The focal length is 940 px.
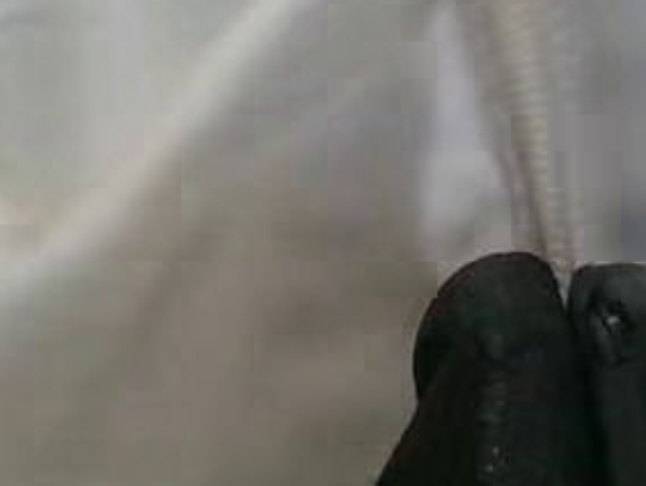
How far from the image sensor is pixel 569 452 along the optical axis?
6.4 cm

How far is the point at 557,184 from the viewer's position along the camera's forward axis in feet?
0.302

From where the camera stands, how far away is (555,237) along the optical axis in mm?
90

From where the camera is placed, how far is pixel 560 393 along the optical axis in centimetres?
6.9

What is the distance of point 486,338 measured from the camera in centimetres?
7.5
